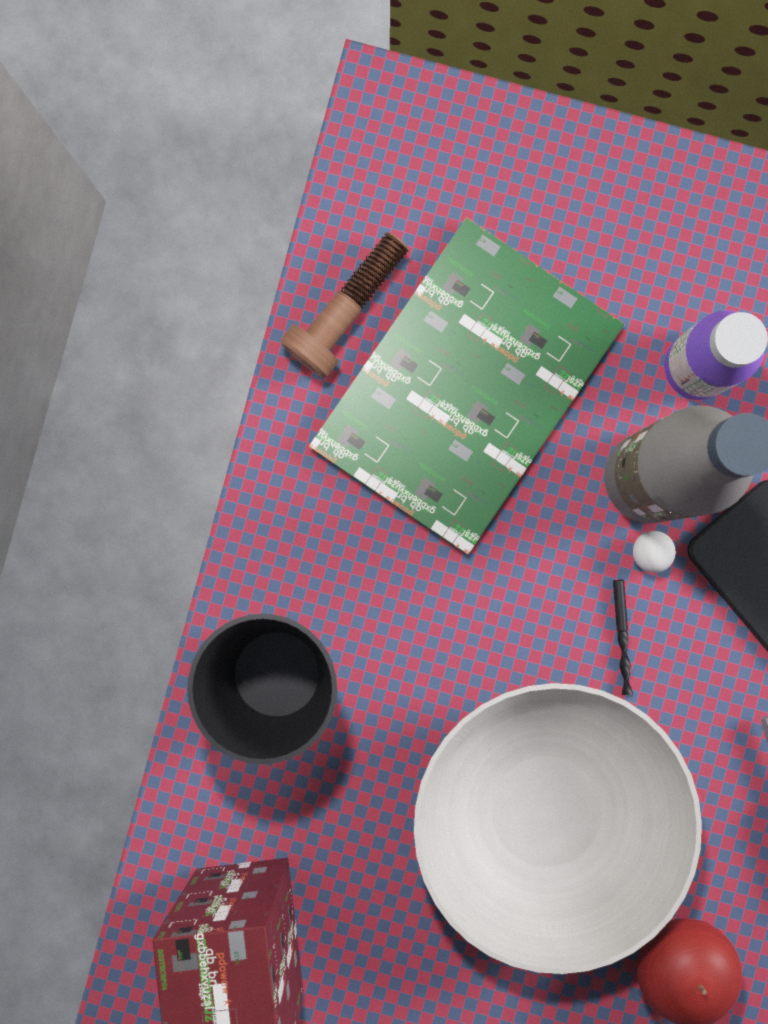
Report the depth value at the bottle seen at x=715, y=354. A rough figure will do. around 769 mm
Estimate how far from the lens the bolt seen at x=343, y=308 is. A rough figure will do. around 837 mm
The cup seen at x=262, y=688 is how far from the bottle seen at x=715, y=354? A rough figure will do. around 350 mm
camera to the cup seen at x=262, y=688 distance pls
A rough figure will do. around 852 mm
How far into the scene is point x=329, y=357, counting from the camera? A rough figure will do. around 833 mm
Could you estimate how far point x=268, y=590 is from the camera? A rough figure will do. around 859 mm
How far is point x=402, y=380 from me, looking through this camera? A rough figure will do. around 853 mm
